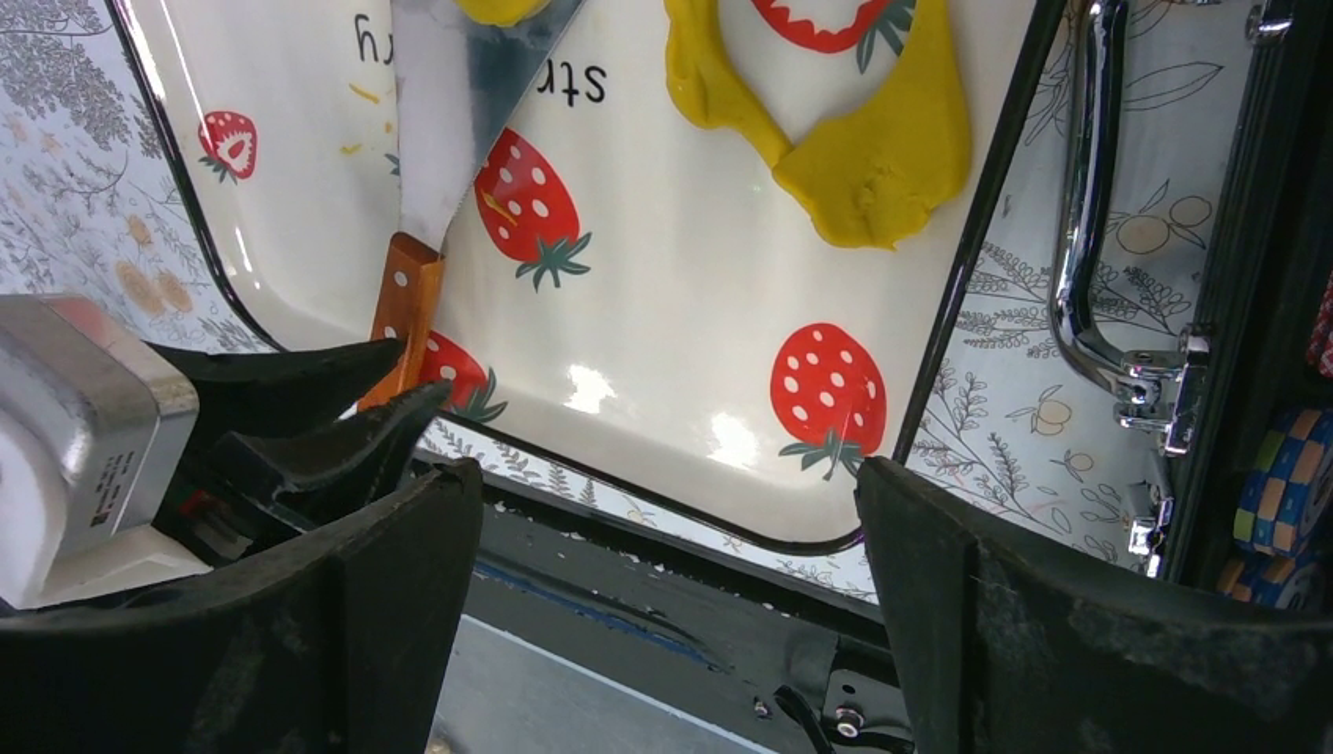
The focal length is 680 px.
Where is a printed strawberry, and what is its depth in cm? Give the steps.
Location: (525, 203)
Opposite edges: (493, 150), (561, 272)
Apparent size = √((561 - 493)² + (272 - 150)²) = 140 px
True size ≈ 5.1 cm
Distance from the camera = focal length · true size / apparent size = 680 · 5.1 / 140 = 24.8 cm
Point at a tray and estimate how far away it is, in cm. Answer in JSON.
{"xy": [266, 71], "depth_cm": 28.1}
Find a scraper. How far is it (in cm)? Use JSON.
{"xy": [464, 63], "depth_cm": 23.6}
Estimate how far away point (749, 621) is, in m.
0.333
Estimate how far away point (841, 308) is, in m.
0.223
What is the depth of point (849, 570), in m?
0.288
